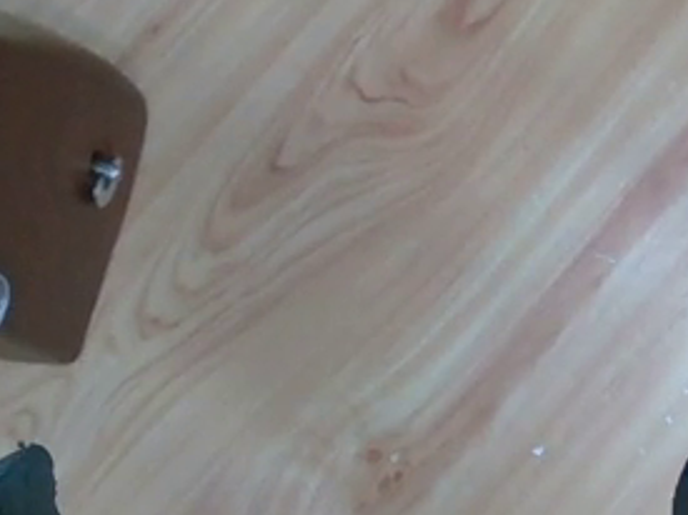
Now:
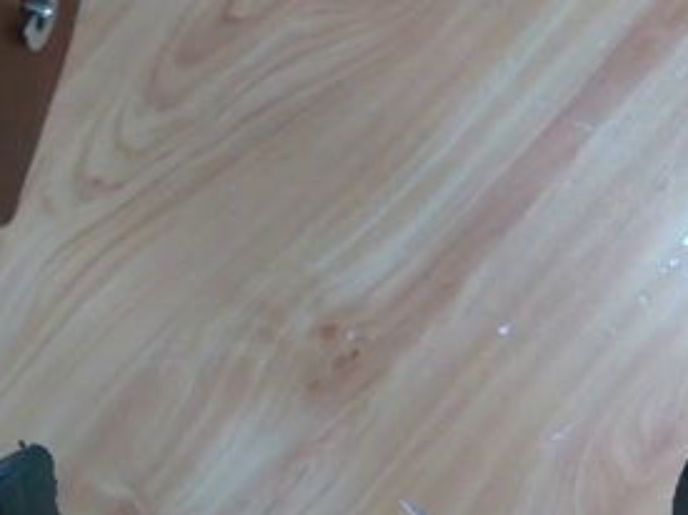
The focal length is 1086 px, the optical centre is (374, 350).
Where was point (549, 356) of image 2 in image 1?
[581, 474]
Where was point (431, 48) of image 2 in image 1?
[463, 191]
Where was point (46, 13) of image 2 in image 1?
[112, 174]
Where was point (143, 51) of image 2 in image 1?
[198, 199]
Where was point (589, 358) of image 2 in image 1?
[619, 476]
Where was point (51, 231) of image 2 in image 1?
[114, 367]
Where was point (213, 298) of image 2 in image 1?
[266, 426]
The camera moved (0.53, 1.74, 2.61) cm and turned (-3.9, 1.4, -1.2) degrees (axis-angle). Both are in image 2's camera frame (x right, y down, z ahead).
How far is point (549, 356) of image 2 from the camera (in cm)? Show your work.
Match in image 1: (581, 474)
Lens distortion: small
With the camera's turn undone = (581, 474) rotated by (3.9, -1.4, 1.2) degrees = (551, 403)
Disparity in y = 403 − 356 = 47 px
Pixels from centre = 403 − 350 = 53 px
Depth = (focal length × move down − pixels from centre × move ahead) ÷ disparity = (1086 × 1.74 − 53 × 2.61) ÷ 47 = (1889.64 − 138.33) ÷ 47 = 1751.31 ÷ 47 = 37.3 cm
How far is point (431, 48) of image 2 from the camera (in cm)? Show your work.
Match in image 1: (463, 191)
Lens distortion: small
With the camera's turn undone = (463, 191) rotated by (3.9, -1.4, 1.2) degrees = (441, 117)
Disparity in y = 117 − 48 = 69 px
Pixels from centre = 117 − 350 = -233 px
Depth = (focal length × move down − pixels from centre × move ahead) ÷ disparity = (1086 × 1.74 − (-233) × 2.61) ÷ 69 = (1889.64 − (-608.13)) ÷ 69 = 2497.77 ÷ 69 = 36.2 cm
